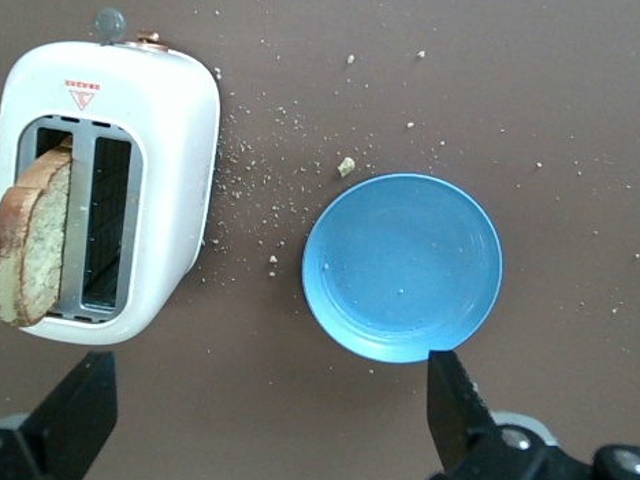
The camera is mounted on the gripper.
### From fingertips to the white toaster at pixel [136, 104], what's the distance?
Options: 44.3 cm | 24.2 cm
24.2 cm

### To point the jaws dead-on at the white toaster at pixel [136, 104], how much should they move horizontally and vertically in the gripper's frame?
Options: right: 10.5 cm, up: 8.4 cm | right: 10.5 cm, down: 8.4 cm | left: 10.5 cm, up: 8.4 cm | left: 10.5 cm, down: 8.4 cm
left: 10.5 cm, up: 8.4 cm

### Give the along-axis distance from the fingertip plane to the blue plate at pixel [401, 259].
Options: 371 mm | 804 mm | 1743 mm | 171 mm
371 mm

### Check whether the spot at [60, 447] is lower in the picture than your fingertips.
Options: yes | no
yes

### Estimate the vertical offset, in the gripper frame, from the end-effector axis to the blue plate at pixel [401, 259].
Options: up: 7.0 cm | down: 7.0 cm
down: 7.0 cm

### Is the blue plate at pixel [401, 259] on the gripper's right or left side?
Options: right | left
right

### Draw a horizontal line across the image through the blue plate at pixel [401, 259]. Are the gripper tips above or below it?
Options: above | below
below

